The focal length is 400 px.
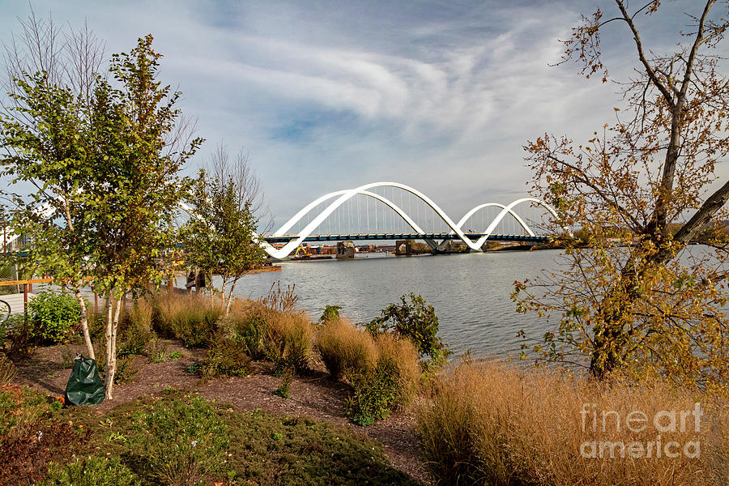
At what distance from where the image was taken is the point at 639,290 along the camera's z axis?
365cm

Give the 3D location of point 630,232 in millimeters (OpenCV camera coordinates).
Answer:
(2872, -118, 4277)

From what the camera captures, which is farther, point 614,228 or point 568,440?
point 614,228

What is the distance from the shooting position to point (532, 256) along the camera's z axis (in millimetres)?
77750

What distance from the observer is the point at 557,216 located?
451 centimetres

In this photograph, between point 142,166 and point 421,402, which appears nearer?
point 421,402

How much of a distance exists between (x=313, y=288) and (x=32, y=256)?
27.4m

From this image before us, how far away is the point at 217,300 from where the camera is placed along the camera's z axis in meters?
12.5

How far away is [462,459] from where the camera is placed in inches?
133

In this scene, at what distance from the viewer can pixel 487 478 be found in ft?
9.69

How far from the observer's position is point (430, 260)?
247 feet

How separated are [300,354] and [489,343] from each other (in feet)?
22.9

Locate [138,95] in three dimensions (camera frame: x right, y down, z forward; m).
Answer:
(-3.32, -2.16, 5.82)

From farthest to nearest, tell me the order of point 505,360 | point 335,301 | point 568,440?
point 335,301 → point 505,360 → point 568,440

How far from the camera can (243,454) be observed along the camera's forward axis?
13.0 ft

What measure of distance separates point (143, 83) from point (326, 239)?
58.0 m

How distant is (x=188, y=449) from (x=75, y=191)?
4126 millimetres

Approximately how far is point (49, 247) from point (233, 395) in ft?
10.3

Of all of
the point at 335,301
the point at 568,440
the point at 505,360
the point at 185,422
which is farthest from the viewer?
the point at 335,301

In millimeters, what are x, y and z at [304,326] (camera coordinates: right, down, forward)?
(-1162, 1598, 7629)

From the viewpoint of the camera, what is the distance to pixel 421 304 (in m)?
7.38

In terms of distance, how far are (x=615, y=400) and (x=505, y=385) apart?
102 cm
